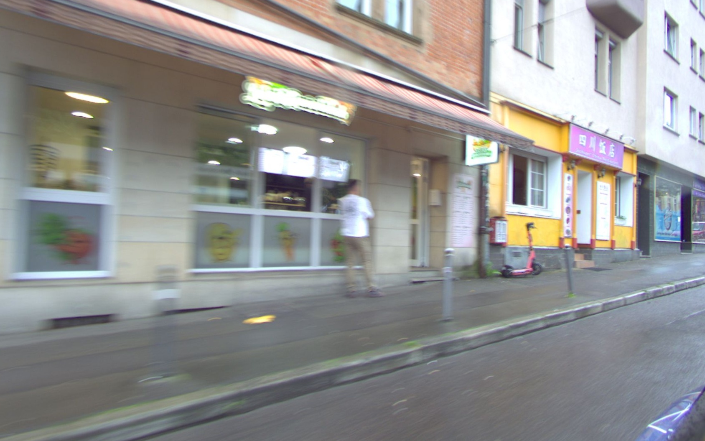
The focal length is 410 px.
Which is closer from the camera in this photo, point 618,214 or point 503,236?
point 503,236

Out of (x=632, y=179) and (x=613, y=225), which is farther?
(x=632, y=179)

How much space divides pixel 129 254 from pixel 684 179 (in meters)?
20.9

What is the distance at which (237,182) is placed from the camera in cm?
1210

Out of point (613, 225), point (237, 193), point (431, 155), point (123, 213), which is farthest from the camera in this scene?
point (613, 225)

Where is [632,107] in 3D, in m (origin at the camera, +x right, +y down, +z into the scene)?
(9.55, -3.70, 14.75)

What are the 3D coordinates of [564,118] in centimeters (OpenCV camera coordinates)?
(572, -266, 1159)

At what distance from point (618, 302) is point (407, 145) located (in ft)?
14.8

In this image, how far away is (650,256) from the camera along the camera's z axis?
15.4 meters

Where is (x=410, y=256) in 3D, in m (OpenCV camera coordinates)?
(1.09, 0.66, 7.93)

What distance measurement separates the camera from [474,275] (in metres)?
9.13

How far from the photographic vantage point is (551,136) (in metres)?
11.2

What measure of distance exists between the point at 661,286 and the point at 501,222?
10.9ft

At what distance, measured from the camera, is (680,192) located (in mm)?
19709

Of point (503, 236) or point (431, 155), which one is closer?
point (431, 155)

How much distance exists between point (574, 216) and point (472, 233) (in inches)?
177

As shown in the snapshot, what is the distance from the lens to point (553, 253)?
1121cm

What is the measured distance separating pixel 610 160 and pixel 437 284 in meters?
8.40

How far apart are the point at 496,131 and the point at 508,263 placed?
340cm

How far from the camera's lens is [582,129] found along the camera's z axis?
11725 millimetres

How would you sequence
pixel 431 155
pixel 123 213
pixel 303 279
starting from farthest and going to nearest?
pixel 431 155
pixel 303 279
pixel 123 213

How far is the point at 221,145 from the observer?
962cm

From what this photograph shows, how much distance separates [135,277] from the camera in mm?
4944
